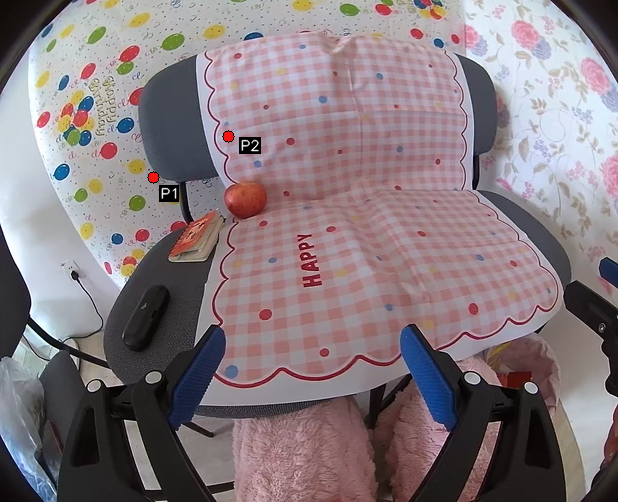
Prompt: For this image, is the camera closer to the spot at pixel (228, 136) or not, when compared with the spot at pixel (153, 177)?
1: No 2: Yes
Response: 2

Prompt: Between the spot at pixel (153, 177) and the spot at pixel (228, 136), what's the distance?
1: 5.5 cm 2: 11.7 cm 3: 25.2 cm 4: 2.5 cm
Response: 3

